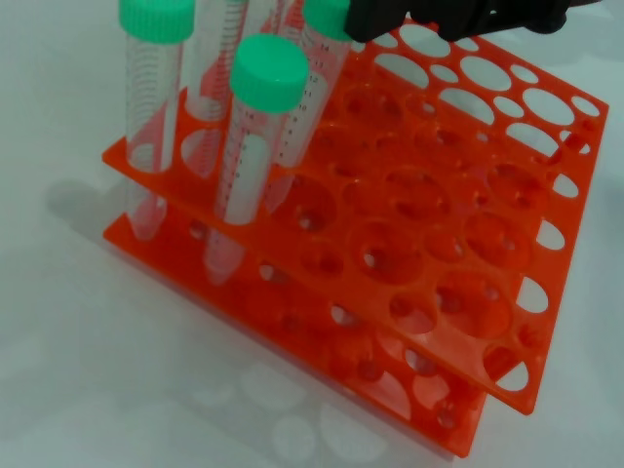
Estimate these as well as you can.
**Question:** closer one? pixel (314, 255) / pixel (338, 138)
Answer in JSON.
**Answer:** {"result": "pixel (314, 255)"}

**Question:** Estimate how far the rack at pixel (439, 253) lies from pixel (314, 255) in the physical scene. (Unit: mm) Answer in JSON.
**Answer:** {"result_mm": 48}

**Question:** Report the depth value at the rack at pixel (439, 253). (Unit: mm) Answer in JSON.
**Answer:** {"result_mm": 213}

